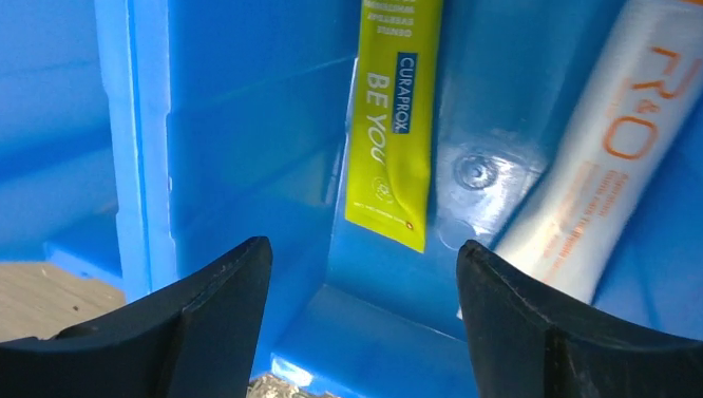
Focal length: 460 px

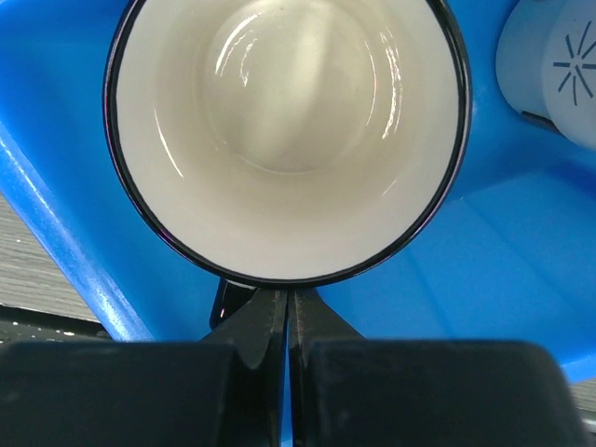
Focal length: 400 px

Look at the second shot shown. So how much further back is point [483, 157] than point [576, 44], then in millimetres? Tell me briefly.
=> Around 75 millimeters, I think.
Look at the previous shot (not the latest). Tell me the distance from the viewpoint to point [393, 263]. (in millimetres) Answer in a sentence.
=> I'd say 235 millimeters.
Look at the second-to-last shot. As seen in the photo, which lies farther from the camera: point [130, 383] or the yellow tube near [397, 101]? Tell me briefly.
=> the yellow tube near [397, 101]
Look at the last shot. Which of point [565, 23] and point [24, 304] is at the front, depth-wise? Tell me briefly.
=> point [565, 23]
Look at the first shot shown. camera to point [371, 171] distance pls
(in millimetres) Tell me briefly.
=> Close to 201 millimeters.
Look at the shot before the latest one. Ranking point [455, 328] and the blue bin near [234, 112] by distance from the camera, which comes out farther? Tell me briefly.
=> point [455, 328]
